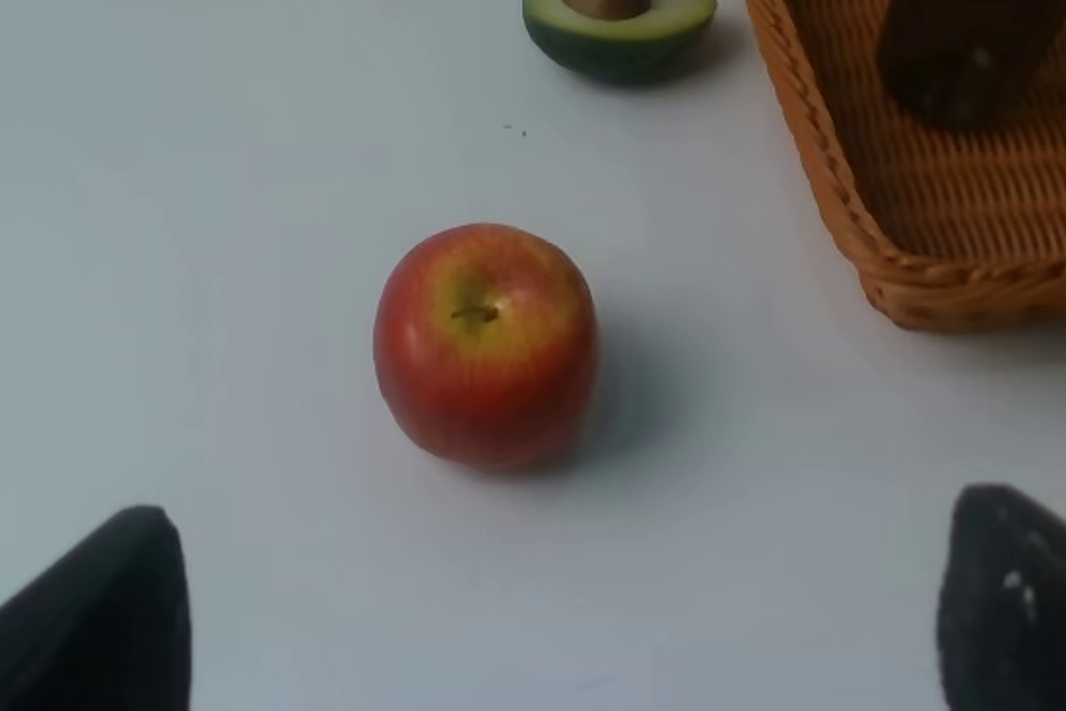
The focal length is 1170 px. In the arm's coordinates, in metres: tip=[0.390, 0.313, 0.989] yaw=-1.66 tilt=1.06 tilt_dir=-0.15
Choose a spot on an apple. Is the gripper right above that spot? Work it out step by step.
Apple: at (486, 340)
Going straight down, the gripper lands: below the image
Gap right in the image ~ 0.005 m
Gap up in the image ~ 0.155 m
Image right, in the arm's axes = (cos(yaw), sin(yaw)) = (cos(-1.66), sin(-1.66)) = (-0.089, -0.996)
Image up, in the arm's axes = (-sin(yaw), cos(yaw)) = (0.996, -0.089)
Move = gap right * image right + gap up * image up = 0.005 * (-0.089, -0.996) + 0.155 * (0.996, -0.089) = (0.154, -0.019) m
Target = tip + move = (0.390, 0.313) + (0.154, -0.019) = (0.544, 0.294) m
Distance to move = sqrt(0.154**2 + (-0.019)**2) = 0.155 m
Lined up (within 0.02 m)? 0.155 >= 0.02, so no
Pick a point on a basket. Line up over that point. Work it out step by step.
Basket: at (824, 148)
Going straight down, the gripper lands: below the image
Gap right in the image ~ 0.126 m
Gap up in the image ~ 0.236 m
Image right, in the arm's axes = (cos(yaw), sin(yaw)) = (cos(-1.66), sin(-1.66)) = (-0.089, -0.996)
Image up, in the arm's axes = (-sin(yaw), cos(yaw)) = (0.996, -0.089)
Move = gap right * image right + gap up * image up = 0.126 * (-0.089, -0.996) + 0.236 * (0.996, -0.089) = (0.224, -0.146) m
Target = tip + move = (0.390, 0.313) + (0.224, -0.146) = (0.614, 0.167) m
Distance to move = sqrt(0.224**2 + (-0.146)**2) = 0.267 m
Lined up before moving (within 0.02 m)? 0.267 >= 0.02, so no
